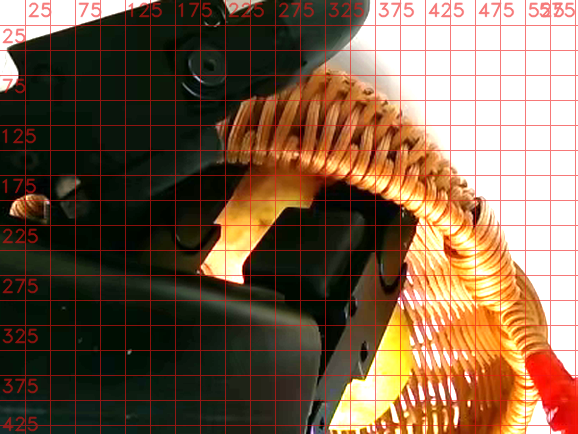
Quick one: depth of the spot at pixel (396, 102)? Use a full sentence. Along the camera's viewing axis, the spot at pixel (396, 102) is 8.2 in out.
